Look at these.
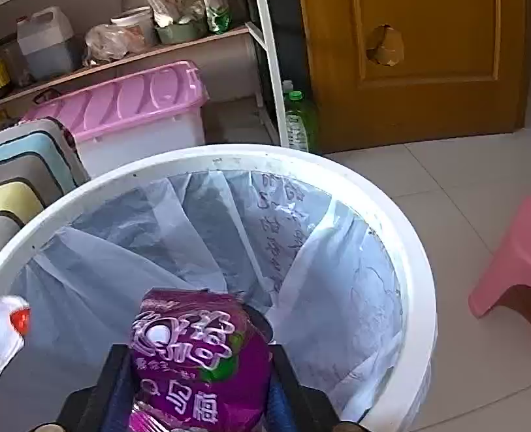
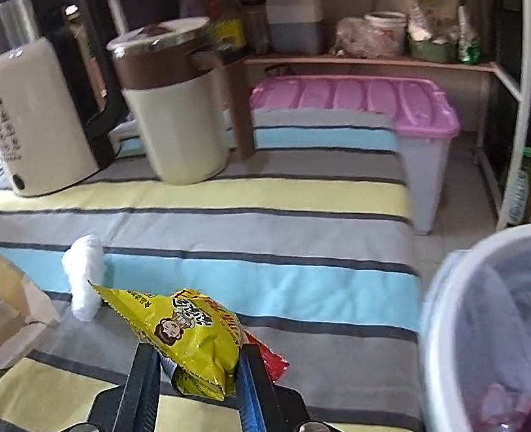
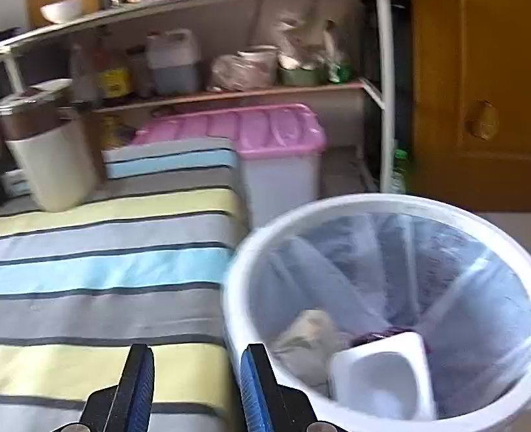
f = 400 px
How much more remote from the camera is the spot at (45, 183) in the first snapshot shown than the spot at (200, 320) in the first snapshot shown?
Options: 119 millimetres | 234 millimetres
234 millimetres
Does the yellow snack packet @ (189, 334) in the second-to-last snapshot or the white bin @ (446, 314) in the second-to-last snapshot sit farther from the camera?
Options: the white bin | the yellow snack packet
the white bin
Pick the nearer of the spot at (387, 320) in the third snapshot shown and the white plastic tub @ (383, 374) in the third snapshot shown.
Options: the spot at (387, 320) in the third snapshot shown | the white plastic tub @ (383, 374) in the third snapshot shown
the white plastic tub @ (383, 374) in the third snapshot shown
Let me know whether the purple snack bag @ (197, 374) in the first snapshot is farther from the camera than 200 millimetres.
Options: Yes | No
No
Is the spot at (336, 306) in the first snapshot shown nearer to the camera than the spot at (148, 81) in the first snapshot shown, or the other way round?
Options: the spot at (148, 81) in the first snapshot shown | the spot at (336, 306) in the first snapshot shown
the spot at (336, 306) in the first snapshot shown
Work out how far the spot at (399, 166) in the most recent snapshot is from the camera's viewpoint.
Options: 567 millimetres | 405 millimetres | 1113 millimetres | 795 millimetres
1113 millimetres
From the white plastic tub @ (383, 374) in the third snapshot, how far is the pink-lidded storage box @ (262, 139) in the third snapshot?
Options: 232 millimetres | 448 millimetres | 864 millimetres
864 millimetres
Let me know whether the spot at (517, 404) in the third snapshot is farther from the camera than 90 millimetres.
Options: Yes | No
Yes
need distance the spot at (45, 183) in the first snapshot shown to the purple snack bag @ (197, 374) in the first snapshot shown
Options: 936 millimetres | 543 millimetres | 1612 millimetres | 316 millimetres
316 millimetres
